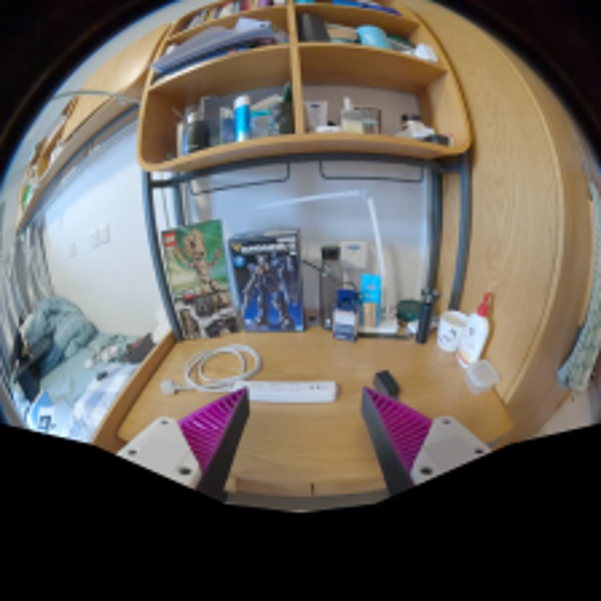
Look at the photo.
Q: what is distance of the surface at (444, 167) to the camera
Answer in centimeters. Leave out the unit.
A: 50.0
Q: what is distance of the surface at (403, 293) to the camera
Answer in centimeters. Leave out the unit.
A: 82.9
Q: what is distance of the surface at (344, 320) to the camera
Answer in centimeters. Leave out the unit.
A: 64.2
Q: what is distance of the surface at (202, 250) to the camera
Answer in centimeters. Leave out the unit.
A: 63.6
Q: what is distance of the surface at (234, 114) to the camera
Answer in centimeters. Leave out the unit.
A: 40.5
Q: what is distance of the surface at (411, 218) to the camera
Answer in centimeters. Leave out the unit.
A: 71.2
